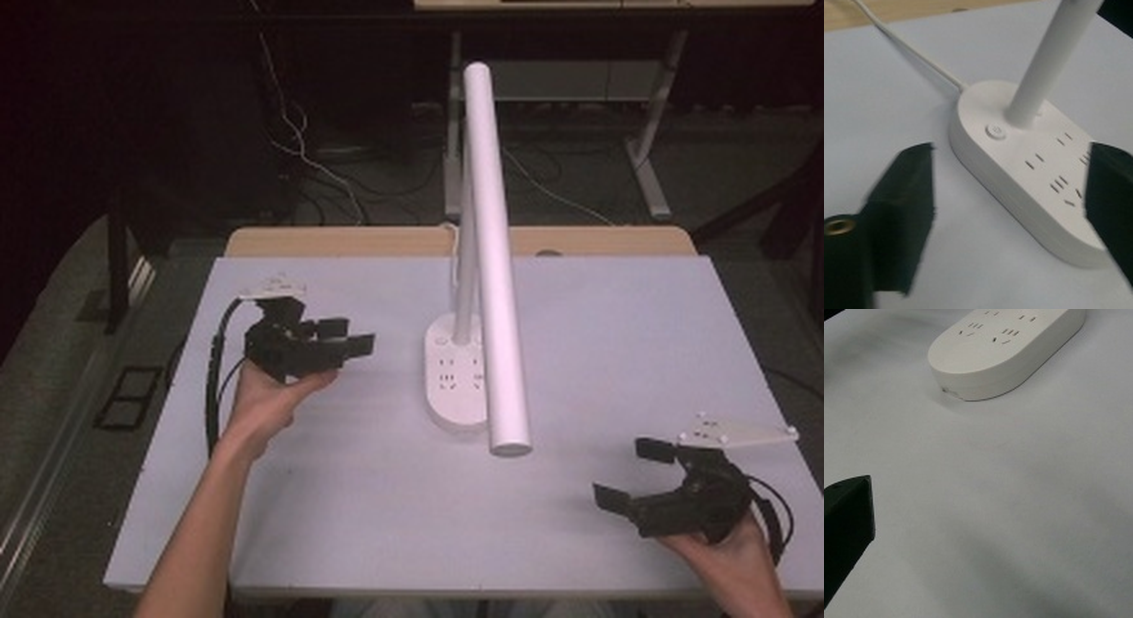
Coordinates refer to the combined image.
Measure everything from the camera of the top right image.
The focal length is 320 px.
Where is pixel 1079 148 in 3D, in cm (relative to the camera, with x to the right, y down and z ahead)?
(8.2, -0.5, 26.2)

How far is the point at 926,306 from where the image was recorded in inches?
7.20

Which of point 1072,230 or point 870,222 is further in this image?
point 1072,230

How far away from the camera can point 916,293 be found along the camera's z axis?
18.5cm

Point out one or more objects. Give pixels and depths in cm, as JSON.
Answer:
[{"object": "stem", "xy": [1052, 50], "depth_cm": 20.5}]

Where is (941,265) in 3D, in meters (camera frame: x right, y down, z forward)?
(-0.023, 0.068, 0.200)

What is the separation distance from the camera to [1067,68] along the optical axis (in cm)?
40.4

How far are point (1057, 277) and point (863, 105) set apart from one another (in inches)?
7.73

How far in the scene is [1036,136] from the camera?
0.835 ft

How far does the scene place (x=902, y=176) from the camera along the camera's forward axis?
7.9cm

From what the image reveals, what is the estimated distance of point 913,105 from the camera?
279 mm

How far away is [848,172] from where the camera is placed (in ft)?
0.722

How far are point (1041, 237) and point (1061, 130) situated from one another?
0.309 ft

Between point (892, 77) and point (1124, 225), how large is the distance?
25.8 cm

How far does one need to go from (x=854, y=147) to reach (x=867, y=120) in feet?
0.095

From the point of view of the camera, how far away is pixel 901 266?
2.84 inches

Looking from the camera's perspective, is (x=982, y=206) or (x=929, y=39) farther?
(x=929, y=39)

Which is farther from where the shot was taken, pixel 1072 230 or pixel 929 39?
pixel 929 39
